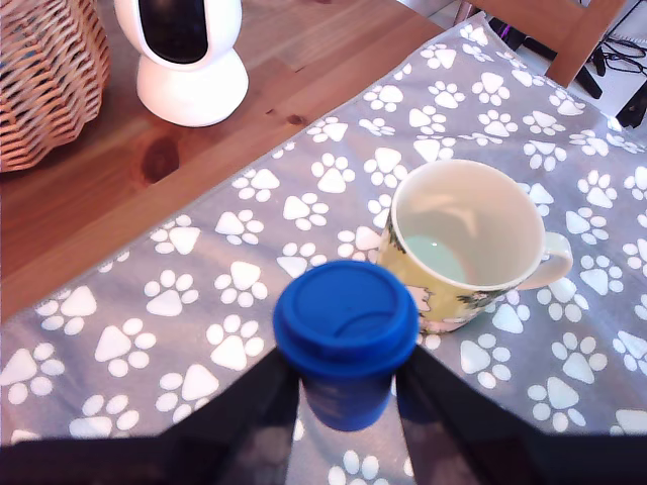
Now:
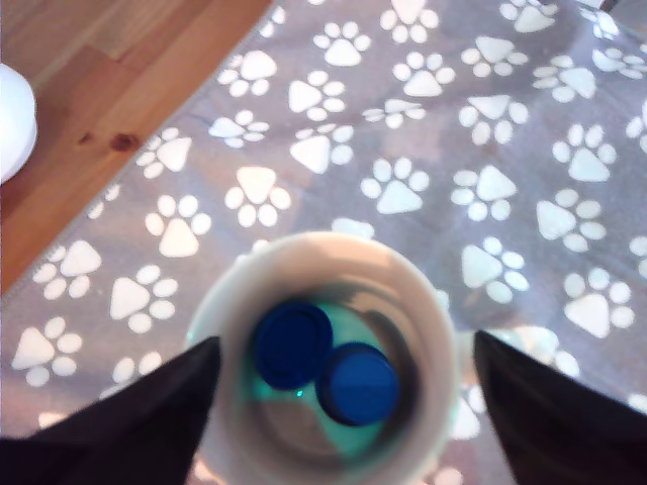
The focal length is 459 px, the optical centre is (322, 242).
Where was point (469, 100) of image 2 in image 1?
[529, 141]
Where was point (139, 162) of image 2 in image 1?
[308, 132]
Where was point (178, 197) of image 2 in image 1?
[336, 156]
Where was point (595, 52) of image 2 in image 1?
[608, 134]
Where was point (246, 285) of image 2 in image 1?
[419, 183]
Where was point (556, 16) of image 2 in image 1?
[584, 109]
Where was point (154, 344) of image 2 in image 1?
[311, 238]
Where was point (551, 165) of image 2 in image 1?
[576, 192]
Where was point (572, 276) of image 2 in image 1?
[586, 256]
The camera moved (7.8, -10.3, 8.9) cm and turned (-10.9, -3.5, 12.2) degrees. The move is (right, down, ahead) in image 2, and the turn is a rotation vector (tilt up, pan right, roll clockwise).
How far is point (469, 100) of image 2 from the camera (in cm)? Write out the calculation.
Same point in image 1: (529, 141)
Lens distortion: small
Without the rotation = (529, 141) rotated by (10.9, 3.5, -12.2) degrees = (542, -10)
Parallax in y = -10 − 100 = -110 px
Pixels from centre = -10 − 242 = -252 px
Depth = (focal length × move down − pixels from centre × move ahead) ÷ parallax = (459 × (-10.3) − (-252) × 8.9) ÷ (-110) = (-4727.7 − (-2242.8)) ÷ (-110) = -2484.9 ÷ (-110) = 22.6 cm
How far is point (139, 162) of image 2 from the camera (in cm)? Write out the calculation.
Same point in image 1: (308, 132)
Lens distortion: small
Without the rotation = (308, 132) rotated by (10.9, 3.5, -12.2) degrees = (302, 38)
Parallax in x = 302 − 139 = 163 px
Pixels from centre = 302 − 322 = -20 px
Depth = (focal length × move right − pixels from centre × move ahead) ÷ parallax = (459 × 7.8 − (-20) × 8.9) ÷ 163 = (3580.2 − (-178)) ÷ 163 = 3758.2 ÷ 163 = 23.1 cm
